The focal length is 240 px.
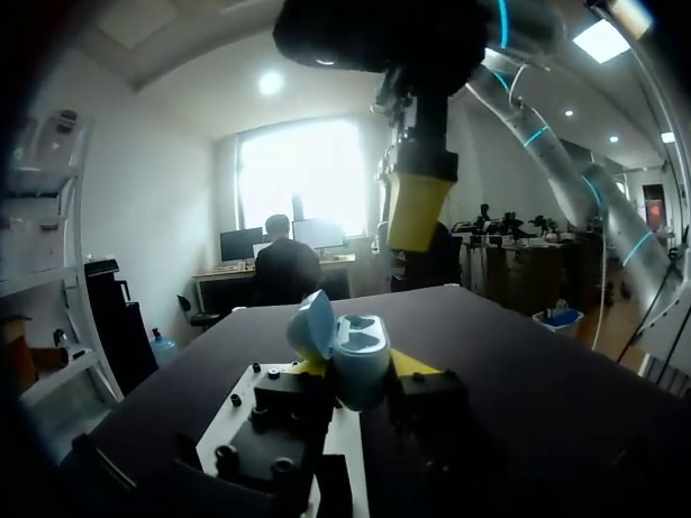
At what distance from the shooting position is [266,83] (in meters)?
1.730

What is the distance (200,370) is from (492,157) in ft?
9.735

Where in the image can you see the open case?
(361, 347)

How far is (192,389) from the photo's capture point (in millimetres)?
246

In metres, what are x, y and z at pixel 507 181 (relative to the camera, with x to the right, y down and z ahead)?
(1.854, -0.914, 2.161)

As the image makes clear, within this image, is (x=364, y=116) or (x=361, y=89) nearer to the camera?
(x=361, y=89)

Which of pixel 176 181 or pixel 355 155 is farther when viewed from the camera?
pixel 355 155

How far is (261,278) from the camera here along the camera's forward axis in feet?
5.660

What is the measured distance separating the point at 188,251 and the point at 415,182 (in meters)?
2.596

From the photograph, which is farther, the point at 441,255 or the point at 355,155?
the point at 355,155

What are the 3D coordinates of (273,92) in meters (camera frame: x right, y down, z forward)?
(-0.763, -1.695, 1.901)

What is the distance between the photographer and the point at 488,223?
1.693m

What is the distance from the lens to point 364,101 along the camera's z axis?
230.4 centimetres

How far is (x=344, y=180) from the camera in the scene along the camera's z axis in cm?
265.1

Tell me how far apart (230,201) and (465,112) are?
3.036m

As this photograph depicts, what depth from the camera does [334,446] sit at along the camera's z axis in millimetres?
155

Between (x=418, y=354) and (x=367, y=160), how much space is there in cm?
268.2

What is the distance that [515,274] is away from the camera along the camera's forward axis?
58.06 inches
